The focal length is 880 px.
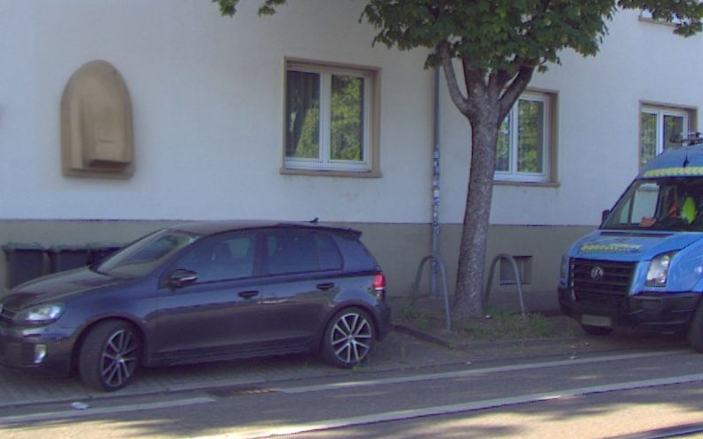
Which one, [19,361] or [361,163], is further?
[361,163]

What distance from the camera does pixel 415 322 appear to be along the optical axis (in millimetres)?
11120

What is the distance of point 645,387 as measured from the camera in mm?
8001

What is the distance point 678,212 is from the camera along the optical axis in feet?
40.6

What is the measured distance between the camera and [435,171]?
48.0 feet

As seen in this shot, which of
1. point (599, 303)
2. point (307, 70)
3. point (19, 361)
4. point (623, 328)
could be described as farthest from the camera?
point (307, 70)

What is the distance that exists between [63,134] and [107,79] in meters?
1.04

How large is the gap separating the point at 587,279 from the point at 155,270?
5.68 metres

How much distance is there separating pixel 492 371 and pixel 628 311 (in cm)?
261

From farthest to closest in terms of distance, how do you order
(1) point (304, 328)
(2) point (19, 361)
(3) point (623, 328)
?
(3) point (623, 328) > (1) point (304, 328) > (2) point (19, 361)

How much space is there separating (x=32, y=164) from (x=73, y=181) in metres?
0.57

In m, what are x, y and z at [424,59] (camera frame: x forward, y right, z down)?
(11.98, 0.99, -2.10)

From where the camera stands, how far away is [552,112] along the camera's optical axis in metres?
16.0

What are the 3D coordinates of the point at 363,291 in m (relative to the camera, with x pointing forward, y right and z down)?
(9.35, 0.12, 0.73)

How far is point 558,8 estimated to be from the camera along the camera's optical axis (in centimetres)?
1094

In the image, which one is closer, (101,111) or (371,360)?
(371,360)

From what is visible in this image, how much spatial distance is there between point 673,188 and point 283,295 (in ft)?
22.5

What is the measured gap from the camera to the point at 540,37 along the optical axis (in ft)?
35.9

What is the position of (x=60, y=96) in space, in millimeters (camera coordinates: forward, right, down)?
(11856, -4001, -1623)

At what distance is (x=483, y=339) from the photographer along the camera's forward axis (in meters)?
10.6

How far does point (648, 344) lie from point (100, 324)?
6835mm

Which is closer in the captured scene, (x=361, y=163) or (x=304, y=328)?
(x=304, y=328)

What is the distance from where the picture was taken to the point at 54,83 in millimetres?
11763
